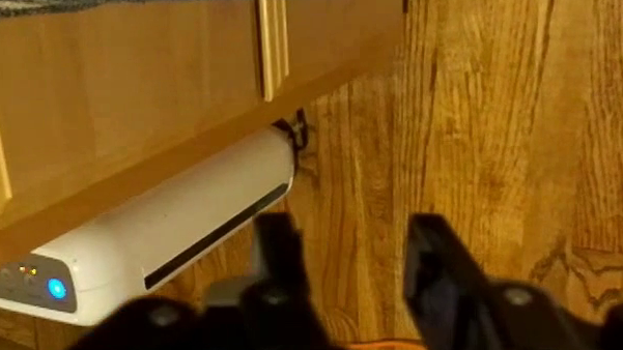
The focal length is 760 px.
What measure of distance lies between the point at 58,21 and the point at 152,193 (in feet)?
1.626

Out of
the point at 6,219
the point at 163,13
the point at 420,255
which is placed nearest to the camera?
the point at 420,255

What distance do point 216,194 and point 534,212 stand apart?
1.373ft

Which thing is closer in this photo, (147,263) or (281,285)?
(281,285)

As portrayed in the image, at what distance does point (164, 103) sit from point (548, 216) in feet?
2.232

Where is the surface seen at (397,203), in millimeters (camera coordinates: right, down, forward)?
(122, 42, 1129)

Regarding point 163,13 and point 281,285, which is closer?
point 281,285

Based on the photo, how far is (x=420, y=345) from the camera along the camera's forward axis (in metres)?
1.195

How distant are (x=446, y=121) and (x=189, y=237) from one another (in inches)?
15.19

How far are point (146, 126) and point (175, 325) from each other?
382 mm

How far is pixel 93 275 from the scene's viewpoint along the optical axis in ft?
2.537

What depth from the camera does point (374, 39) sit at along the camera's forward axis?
0.812 metres

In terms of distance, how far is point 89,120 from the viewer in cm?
43.3

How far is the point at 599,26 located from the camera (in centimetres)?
93.4

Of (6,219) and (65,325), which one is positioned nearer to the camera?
(6,219)

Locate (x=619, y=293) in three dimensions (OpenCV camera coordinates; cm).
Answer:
(39.1, 15.4, 103.2)

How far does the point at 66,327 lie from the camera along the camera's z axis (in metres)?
1.544

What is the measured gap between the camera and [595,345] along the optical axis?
12.6 cm

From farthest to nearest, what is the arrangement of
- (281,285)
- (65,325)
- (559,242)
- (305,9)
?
1. (65,325)
2. (559,242)
3. (305,9)
4. (281,285)

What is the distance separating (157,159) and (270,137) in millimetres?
625

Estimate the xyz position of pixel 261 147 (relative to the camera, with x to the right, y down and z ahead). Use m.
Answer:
(-0.073, -0.039, 1.092)

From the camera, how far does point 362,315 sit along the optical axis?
1224 mm

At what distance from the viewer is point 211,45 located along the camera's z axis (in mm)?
539
